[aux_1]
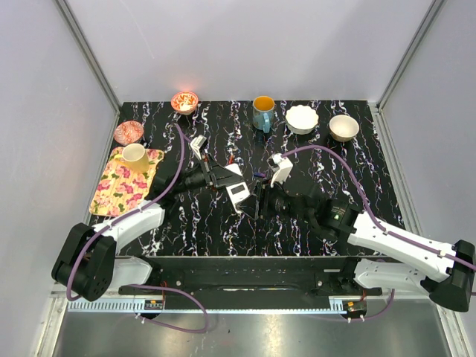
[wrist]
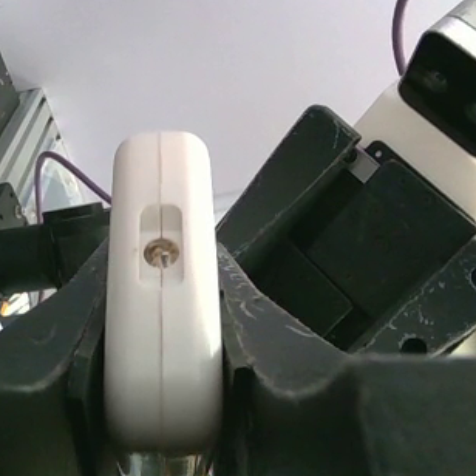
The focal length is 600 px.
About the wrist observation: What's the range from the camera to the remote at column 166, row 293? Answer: About 3.3 inches.
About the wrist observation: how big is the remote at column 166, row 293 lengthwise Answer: About 2.0 inches.
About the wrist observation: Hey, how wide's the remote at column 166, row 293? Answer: About 0.6 inches.
